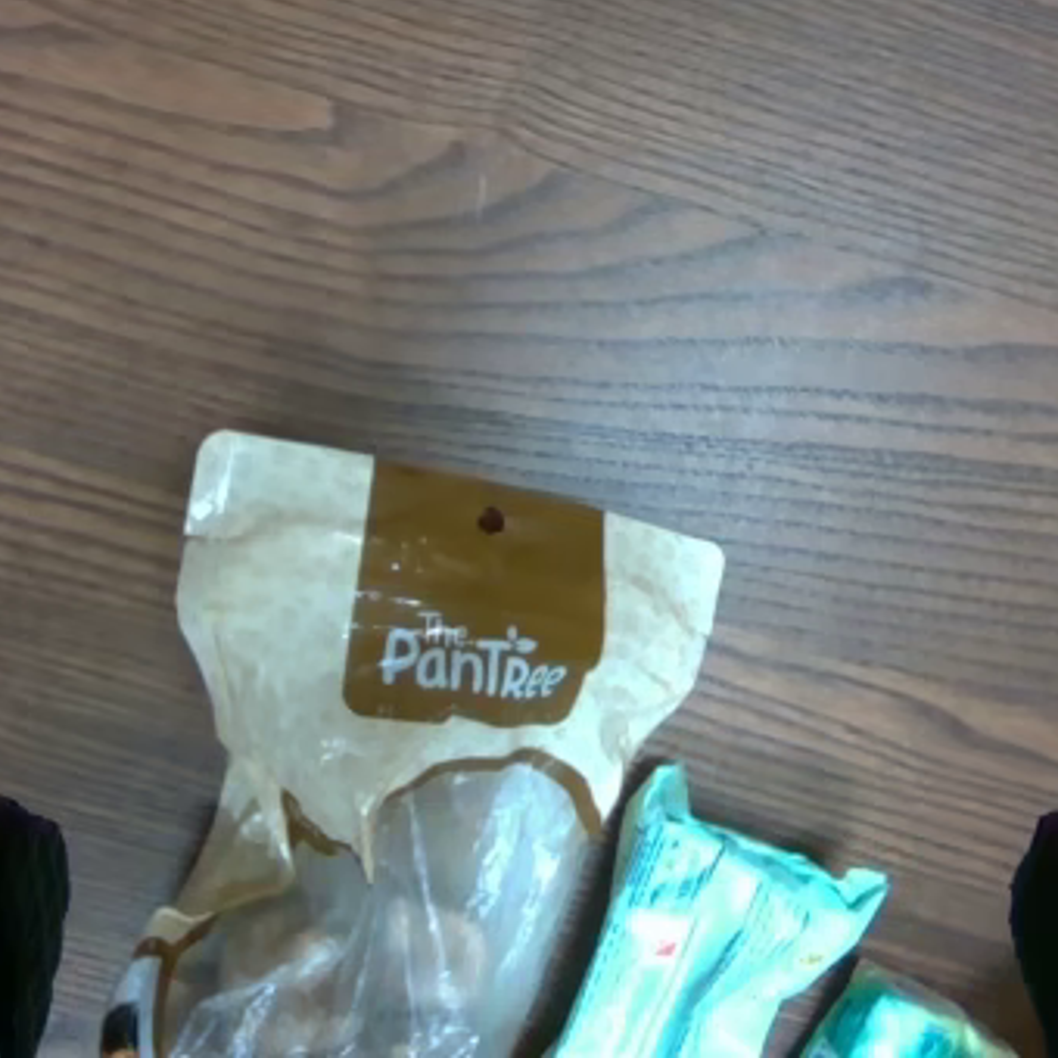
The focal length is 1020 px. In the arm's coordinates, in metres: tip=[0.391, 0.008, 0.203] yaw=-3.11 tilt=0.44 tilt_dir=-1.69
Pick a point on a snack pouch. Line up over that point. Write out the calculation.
Snack pouch: at (446, 623)
Spot straight below the gripper: (478, 623)
Offset right in the picture ≈ -0.008 m
Offset up in the picture ≈ 0.000 m
Picture right, in the arm's axes = (cos(yaw), sin(yaw)) = (cos(-3.11), sin(-3.11)) = (-1.000, -0.032)
Picture up, in the arm's axes = (-sin(yaw), cos(yaw)) = (0.032, -1.000)
Move = offset right * picture right + offset up * picture up = -0.008 * (-1.000, -0.032) + 0.000 * (0.032, -1.000) = (0.008, 0.000) m
New position = tip + move = (0.391, 0.008) + (0.008, 0.000) = (0.399, 0.008) m
Length of the move = sqrt(0.008^2 + 0.000^2) = 0.008 m
Lined up already (within 0.02 m)? 0.008 < 0.02, so yes
